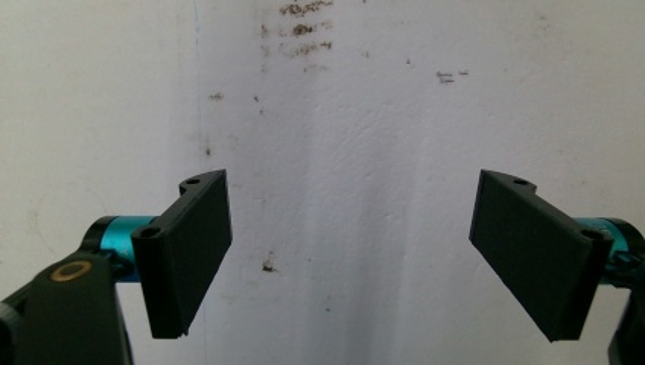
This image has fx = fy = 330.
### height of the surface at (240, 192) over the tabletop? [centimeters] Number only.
0.0

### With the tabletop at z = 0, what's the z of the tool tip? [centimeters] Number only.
7.1

